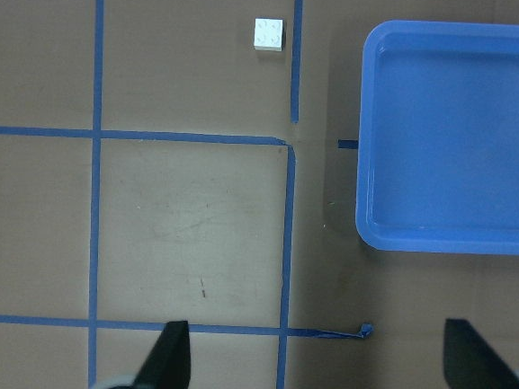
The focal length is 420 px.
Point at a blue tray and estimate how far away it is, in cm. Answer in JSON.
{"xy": [465, 145], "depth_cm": 51.2}
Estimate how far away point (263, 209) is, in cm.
52.1
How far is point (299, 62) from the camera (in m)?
0.51
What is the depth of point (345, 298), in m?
0.53
